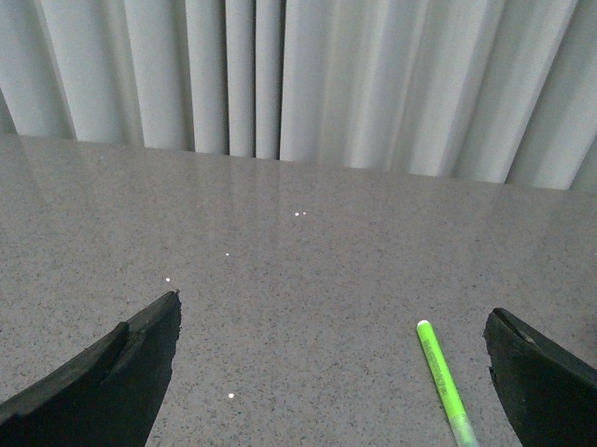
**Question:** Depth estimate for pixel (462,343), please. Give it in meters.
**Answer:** 0.358

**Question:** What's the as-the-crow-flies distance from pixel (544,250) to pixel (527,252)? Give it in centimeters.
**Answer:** 3.0

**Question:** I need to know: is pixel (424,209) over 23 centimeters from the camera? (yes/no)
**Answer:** yes

